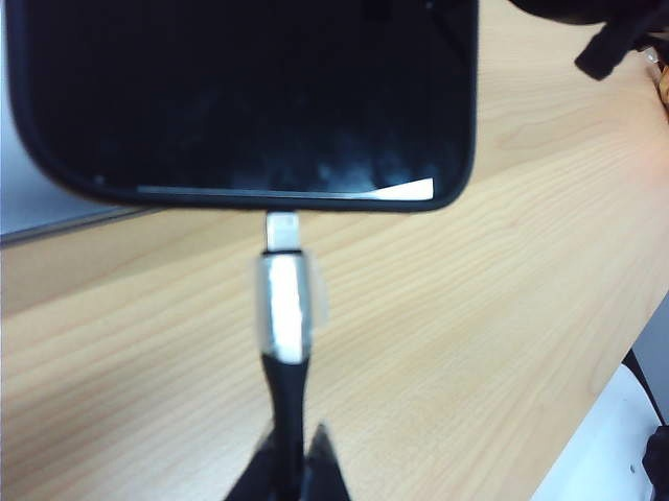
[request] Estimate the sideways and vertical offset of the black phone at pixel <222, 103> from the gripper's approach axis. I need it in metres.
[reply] left by 0.009 / up by 0.064
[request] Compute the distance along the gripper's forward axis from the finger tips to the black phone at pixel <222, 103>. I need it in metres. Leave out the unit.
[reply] 0.007
